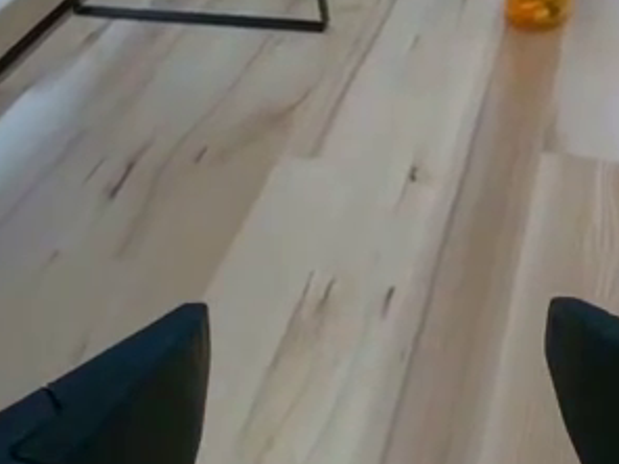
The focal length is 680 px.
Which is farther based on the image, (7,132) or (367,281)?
(7,132)

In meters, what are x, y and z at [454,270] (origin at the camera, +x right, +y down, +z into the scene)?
(0.064, 0.017, 0.297)

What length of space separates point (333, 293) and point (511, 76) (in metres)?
0.177

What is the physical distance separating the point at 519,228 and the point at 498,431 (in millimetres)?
100

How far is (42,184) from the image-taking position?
377 mm

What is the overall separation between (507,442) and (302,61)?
265 millimetres

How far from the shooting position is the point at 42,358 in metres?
0.297

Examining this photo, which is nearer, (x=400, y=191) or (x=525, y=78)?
(x=400, y=191)

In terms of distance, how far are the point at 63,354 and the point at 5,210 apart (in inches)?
4.41

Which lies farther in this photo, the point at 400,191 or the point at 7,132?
the point at 7,132

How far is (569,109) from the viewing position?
356mm

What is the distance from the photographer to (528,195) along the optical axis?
320 mm

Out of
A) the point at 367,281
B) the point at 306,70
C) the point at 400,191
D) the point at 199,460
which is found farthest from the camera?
the point at 306,70

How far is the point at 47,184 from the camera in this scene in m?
0.376

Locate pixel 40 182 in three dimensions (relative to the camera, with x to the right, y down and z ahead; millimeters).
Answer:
(-150, -28, 378)

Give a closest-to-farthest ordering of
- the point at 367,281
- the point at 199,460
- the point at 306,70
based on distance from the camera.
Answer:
the point at 199,460, the point at 367,281, the point at 306,70

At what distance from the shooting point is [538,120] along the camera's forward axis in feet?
1.164

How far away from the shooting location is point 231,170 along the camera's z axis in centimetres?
36.2

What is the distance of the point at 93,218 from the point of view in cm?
35.2

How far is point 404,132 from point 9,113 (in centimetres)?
25.3

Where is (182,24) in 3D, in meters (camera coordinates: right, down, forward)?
(-0.089, -0.147, 0.474)

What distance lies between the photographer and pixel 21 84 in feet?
1.477

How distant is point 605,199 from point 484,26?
0.524 ft
